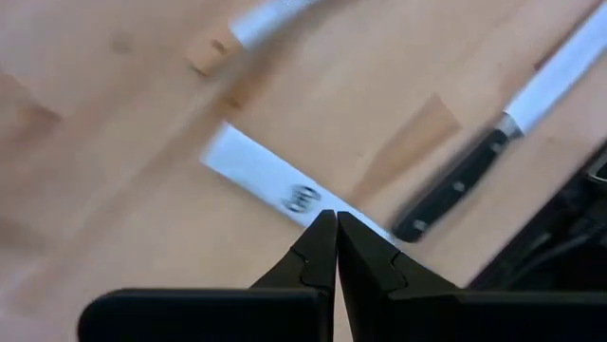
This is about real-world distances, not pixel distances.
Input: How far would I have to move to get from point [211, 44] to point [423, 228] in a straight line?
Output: distance from point [211, 44] to point [423, 228] is roughly 17.3 cm
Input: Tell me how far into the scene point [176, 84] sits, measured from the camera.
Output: The distance between the camera and point [176, 84] comes out to 16.8 cm.
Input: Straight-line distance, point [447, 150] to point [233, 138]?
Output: The distance of point [447, 150] from point [233, 138] is about 14.6 cm.
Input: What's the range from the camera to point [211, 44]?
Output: In this image, the depth of point [211, 44] is roughly 16.8 cm.
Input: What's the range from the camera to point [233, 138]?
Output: The camera sees point [233, 138] at a depth of 17.1 cm.
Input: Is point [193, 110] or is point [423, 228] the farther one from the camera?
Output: In this photo, of point [193, 110] and point [423, 228], the more distant one is point [423, 228].
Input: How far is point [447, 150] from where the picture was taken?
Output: Measured from the camera, point [447, 150] is 21.5 cm away.
